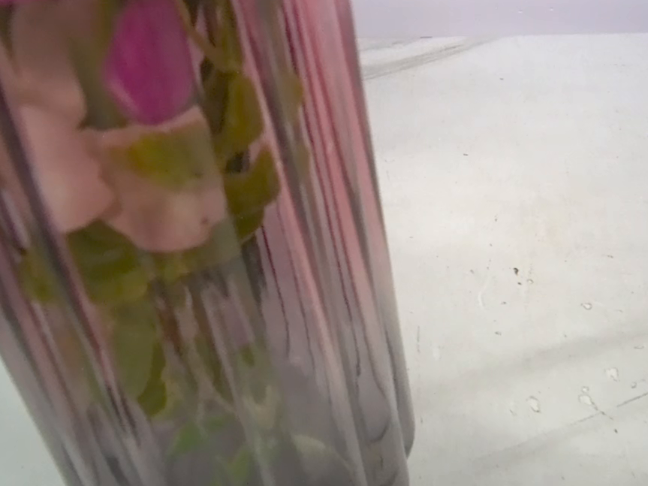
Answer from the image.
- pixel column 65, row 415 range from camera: 8 cm
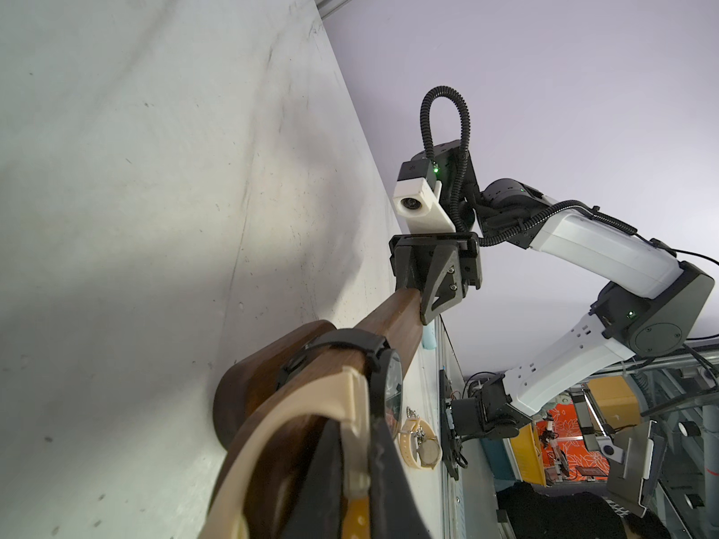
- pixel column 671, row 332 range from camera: 40 cm
